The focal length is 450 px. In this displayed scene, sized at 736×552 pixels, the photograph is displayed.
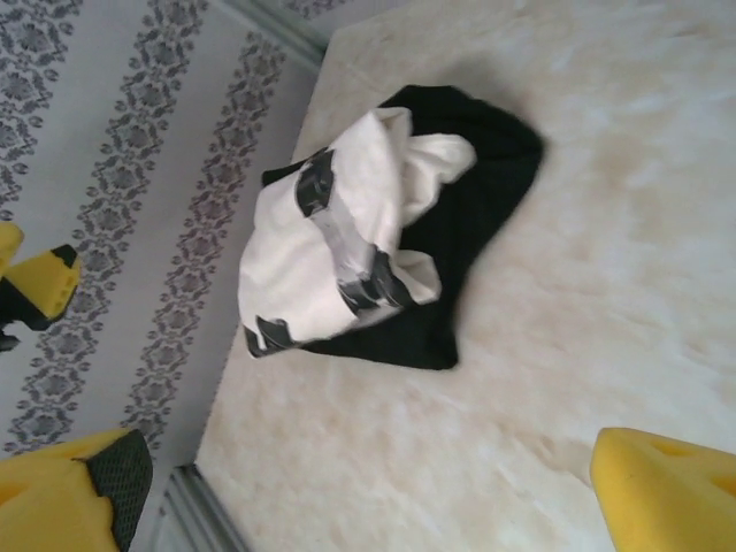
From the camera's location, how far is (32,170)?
0.550 meters

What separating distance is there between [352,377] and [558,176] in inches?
11.04

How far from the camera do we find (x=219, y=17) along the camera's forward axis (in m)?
0.648

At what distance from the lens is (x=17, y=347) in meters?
0.577

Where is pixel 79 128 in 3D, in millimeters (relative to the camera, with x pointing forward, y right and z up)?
(572, -368, 195)

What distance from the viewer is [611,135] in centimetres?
34.0

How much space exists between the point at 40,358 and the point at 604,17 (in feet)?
2.431

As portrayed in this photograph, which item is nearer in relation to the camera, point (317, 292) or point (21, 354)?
point (317, 292)

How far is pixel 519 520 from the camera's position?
0.323 meters

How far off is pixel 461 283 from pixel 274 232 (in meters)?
0.198

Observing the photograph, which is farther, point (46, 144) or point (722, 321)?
point (46, 144)

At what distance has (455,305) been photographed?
1.319ft

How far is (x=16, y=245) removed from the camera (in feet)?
1.033

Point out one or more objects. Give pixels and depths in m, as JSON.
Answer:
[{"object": "white t-shirt", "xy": [335, 242], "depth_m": 0.400}, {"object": "black t-shirt", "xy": [483, 196], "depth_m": 0.392}]

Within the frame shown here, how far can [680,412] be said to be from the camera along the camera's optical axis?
0.268 meters

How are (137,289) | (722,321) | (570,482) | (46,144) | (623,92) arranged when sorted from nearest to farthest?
(722,321), (570,482), (623,92), (46,144), (137,289)

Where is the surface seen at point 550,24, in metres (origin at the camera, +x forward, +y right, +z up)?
(0.404, 0.164, 0.231)

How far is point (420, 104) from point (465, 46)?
0.113m
